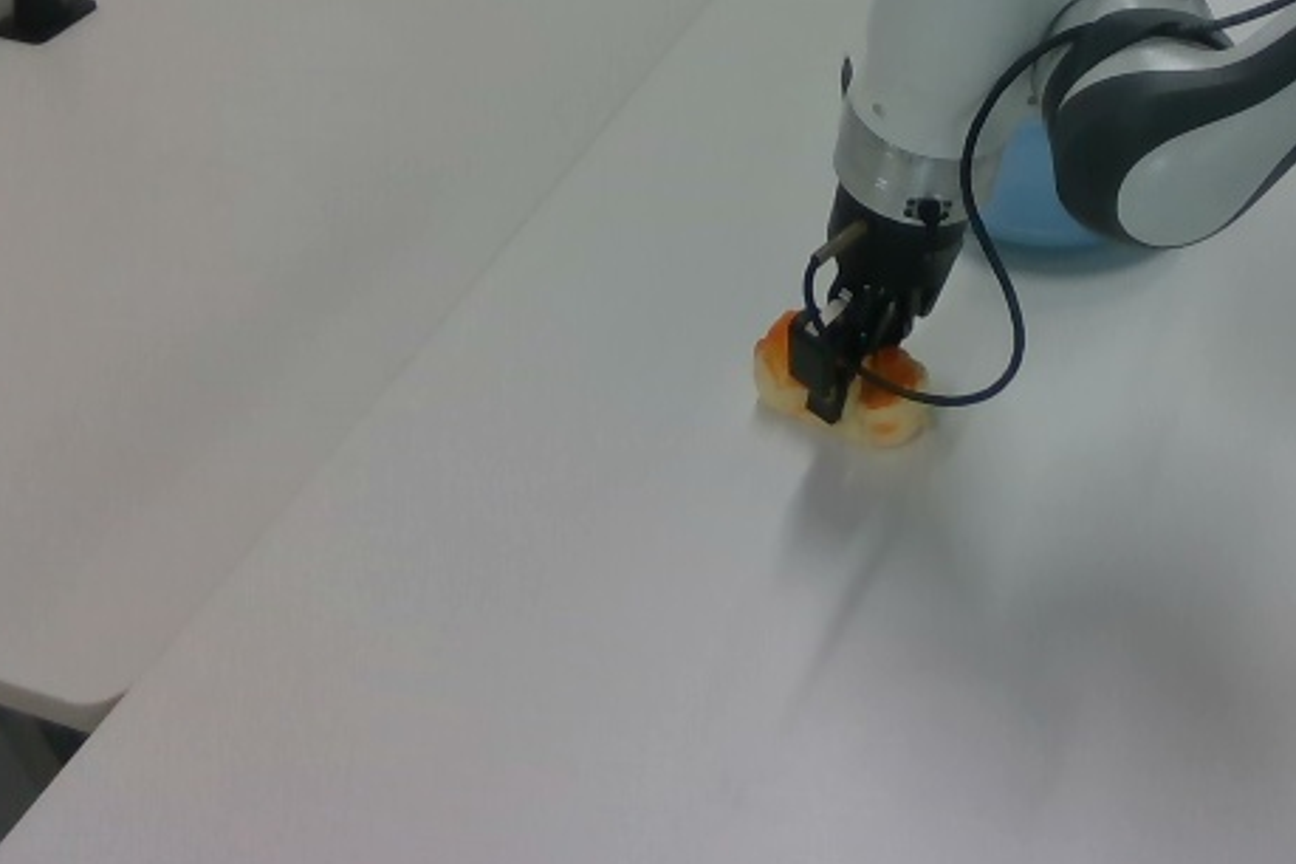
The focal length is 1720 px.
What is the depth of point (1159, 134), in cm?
76.8
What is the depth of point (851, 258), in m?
0.929
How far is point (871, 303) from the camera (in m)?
0.954
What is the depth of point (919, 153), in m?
0.863
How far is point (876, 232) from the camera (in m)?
0.910
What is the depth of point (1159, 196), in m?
0.776
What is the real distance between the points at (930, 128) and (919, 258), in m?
0.093
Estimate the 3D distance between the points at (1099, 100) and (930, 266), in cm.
17.5
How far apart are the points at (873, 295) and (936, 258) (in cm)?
4.7
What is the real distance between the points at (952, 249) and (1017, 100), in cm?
10.1
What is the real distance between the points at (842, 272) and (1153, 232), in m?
0.206
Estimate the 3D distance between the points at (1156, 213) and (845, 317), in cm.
22.4
